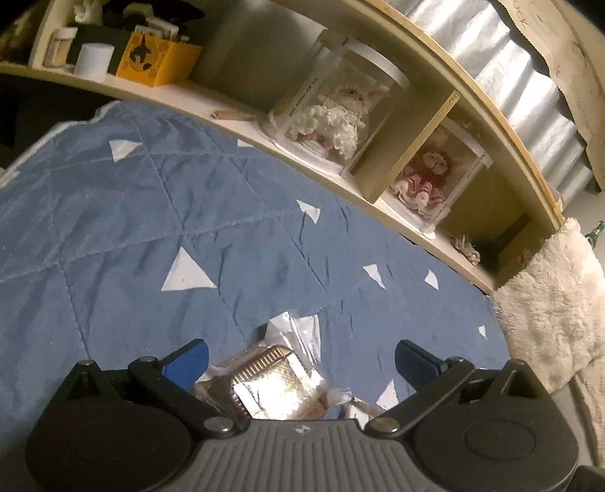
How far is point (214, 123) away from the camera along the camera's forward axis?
1.153 feet

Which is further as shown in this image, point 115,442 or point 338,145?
point 338,145

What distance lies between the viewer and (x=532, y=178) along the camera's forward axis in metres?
0.40

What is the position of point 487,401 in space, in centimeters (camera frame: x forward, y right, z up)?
(6.2, 5.3, -3.6)

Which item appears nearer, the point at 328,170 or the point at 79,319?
the point at 79,319

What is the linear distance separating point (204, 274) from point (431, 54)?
415 millimetres

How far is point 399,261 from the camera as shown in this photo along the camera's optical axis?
15.65 inches

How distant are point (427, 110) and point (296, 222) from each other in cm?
29.9

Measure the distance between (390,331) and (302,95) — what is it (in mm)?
355

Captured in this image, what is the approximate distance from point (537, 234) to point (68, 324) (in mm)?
1068

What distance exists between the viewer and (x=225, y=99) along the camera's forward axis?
1.569 feet

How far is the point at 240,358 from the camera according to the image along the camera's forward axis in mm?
151

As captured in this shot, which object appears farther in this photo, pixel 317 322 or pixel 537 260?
pixel 537 260

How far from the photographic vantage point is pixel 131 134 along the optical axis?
0.23 m

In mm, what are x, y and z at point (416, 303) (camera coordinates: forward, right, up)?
(359, 155, -37)

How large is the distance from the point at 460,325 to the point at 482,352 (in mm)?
69

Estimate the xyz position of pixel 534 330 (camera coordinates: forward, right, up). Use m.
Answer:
(0.465, 0.521, -0.121)

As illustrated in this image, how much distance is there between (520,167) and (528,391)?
0.53 metres

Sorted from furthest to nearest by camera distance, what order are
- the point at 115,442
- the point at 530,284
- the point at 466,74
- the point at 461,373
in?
the point at 530,284
the point at 466,74
the point at 461,373
the point at 115,442

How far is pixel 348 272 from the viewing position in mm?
300

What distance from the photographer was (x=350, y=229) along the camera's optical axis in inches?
14.22

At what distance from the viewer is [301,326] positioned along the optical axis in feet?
0.71

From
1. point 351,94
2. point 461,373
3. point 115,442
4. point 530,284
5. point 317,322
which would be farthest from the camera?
point 530,284
